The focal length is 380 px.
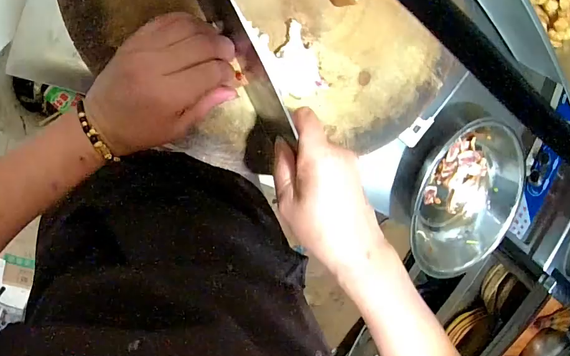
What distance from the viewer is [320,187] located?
0.870 feet

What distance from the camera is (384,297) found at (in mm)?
270

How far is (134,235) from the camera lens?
30.5 cm

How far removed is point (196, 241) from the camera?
12.27 inches

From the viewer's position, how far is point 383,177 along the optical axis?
564 millimetres

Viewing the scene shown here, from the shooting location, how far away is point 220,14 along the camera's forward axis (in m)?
0.305

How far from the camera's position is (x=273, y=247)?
0.326 m
